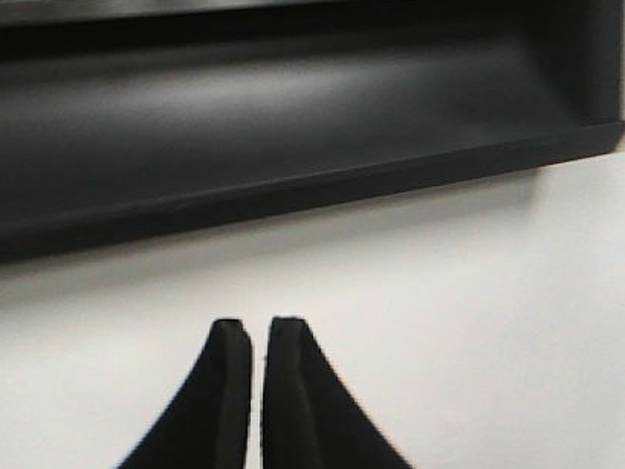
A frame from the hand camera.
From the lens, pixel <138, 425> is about 48.9cm away.
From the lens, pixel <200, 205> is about 39.6cm away.
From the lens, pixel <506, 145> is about 47.7cm away.
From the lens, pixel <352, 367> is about 55.1cm away.
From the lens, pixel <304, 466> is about 7.6cm away.
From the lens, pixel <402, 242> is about 54.5cm away.
